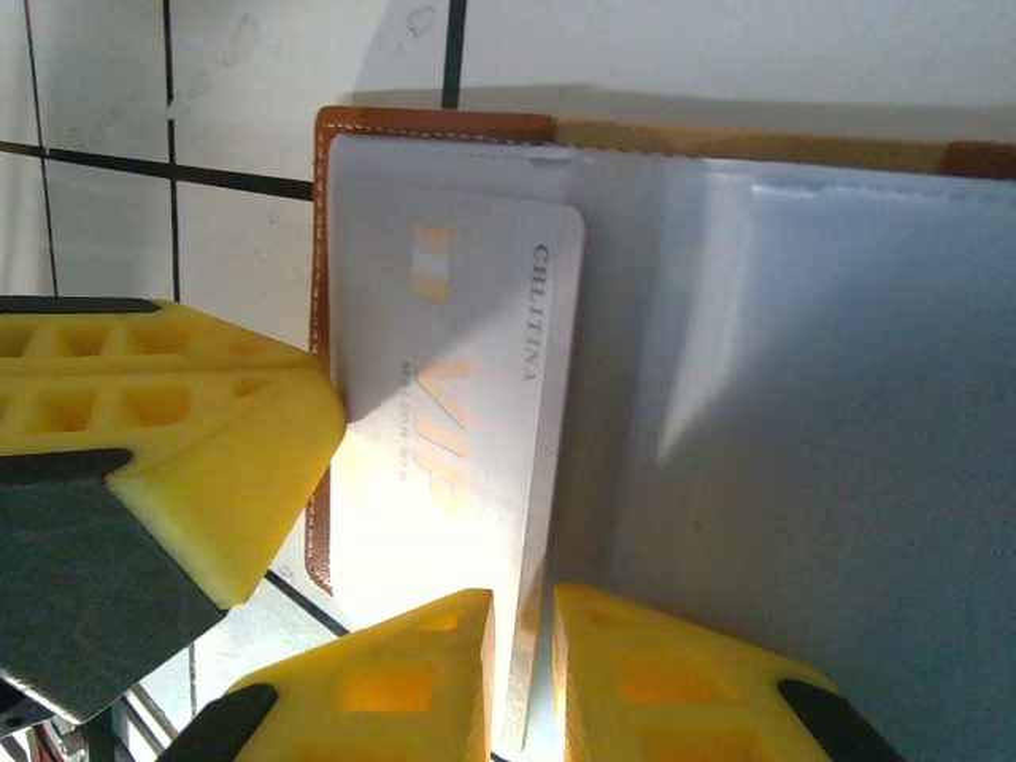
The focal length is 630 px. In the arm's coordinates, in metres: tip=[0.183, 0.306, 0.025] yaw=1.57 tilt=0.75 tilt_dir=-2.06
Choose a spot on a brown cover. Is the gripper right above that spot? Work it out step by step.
Brown cover: at (926, 157)
Where the gripper would land: (548, 602)
Gap right in the image ≈ 0.046 m
Gap up in the image ≈ 0.060 m
Image right, in the arm's axes = (cos(yaw), sin(yaw)) = (cos(1.57), sin(1.57)) = (0.001, 1.000)
Image up, in the arm's axes = (-sin(yaw), cos(yaw)) = (-1.000, 0.001)
Move = gap right × image right + gap up × image up = 0.046 × (0.001, 1.000) + 0.060 × (-1.000, 0.001) = (-0.060, 0.046) m
Goal = tip + move = (0.183, 0.306) + (-0.060, 0.046) = (0.123, 0.352) m
Length of the move = √((-0.060)² + 0.046²) = 0.076 m
Lined up (within 0.02 m)? 0.076 ≥ 0.02, so no
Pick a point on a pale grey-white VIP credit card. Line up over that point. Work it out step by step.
Pale grey-white VIP credit card: at (456, 281)
Where the gripper would land: (548, 602)
Gap right in the image ≈ -0.013 m
Gap up in the image ≈ 0.050 m
Image right, in the arm's axes = (cos(yaw), sin(yaw)) = (cos(1.57), sin(1.57)) = (0.001, 1.000)
Image up, in the arm's axes = (-sin(yaw), cos(yaw)) = (-1.000, 0.001)
Move = gap right × image right + gap up × image up = -0.013 × (0.001, 1.000) + 0.050 × (-1.000, 0.001) = (-0.050, -0.013) m
Goal = tip + move = (0.183, 0.306) + (-0.050, -0.013) = (0.133, 0.293) m
Length of the move = √((-0.050)² + (-0.013)²) = 0.052 m
Lined up to begin with (within 0.02 m)? 0.052 ≥ 0.02, so no
